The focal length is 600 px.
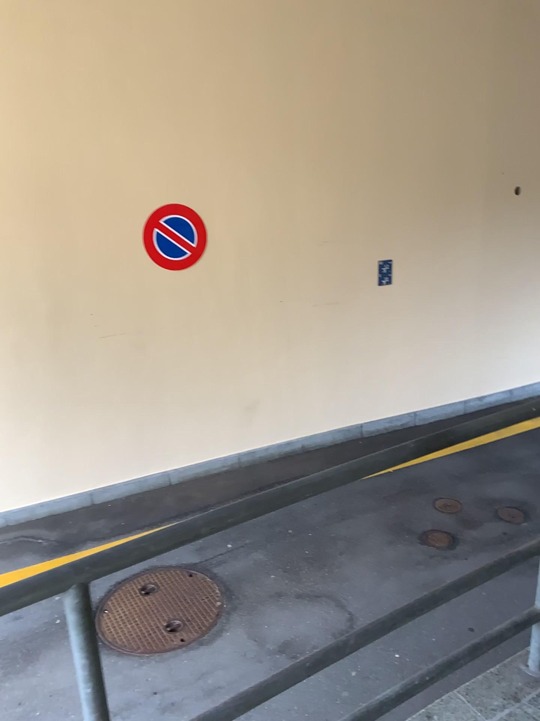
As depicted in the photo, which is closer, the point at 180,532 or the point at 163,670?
the point at 180,532

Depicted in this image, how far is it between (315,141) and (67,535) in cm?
361

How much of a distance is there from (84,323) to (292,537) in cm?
217

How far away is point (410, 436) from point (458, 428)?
158 millimetres

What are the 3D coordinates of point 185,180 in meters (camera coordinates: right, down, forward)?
(-0.63, -1.29, 4.49)

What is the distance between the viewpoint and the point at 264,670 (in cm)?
308

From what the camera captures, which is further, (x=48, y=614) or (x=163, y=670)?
(x=48, y=614)

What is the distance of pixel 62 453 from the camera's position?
462 centimetres

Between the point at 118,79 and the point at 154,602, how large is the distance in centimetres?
346

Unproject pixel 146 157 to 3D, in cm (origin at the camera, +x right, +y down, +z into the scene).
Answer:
(-89, -141, 433)

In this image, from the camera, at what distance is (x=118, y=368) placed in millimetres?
4645

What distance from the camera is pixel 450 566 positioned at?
3.73m

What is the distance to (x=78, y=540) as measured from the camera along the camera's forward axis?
14.3ft

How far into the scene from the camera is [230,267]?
4.82m

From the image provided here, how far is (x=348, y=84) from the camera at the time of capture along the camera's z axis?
4.84m

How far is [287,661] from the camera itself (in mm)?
3072

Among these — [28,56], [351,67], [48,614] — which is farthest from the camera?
[351,67]

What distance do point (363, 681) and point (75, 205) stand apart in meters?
3.47

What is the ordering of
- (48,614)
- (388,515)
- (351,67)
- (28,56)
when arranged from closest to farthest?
(48,614) < (28,56) < (388,515) < (351,67)

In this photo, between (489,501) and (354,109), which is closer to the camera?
(489,501)

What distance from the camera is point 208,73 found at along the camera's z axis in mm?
4352

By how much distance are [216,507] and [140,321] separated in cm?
365

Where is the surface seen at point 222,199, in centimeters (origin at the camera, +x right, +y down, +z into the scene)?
(-36, -119, 464)
